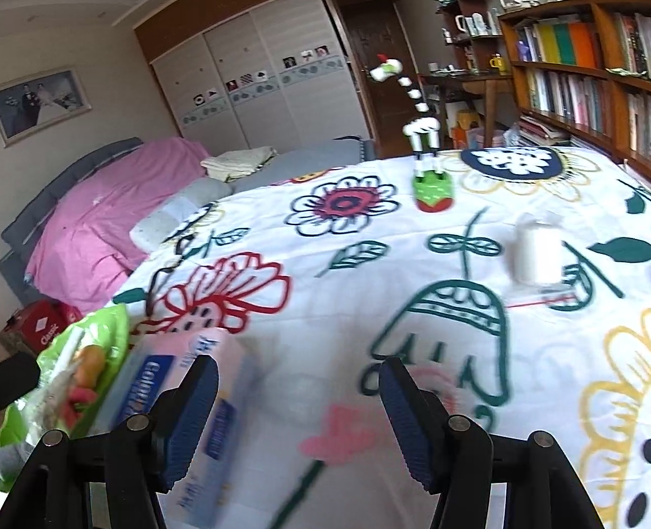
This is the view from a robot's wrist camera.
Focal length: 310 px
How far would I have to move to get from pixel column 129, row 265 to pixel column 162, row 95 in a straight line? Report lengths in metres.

3.13

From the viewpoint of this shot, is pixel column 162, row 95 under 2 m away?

No.

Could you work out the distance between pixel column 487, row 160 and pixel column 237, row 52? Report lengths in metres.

3.60

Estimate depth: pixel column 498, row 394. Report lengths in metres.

0.15

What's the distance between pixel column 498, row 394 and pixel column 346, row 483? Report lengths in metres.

0.10

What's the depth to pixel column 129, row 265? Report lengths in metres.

1.23

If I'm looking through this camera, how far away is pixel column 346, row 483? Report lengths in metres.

0.13

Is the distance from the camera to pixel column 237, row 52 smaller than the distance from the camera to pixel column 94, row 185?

No.

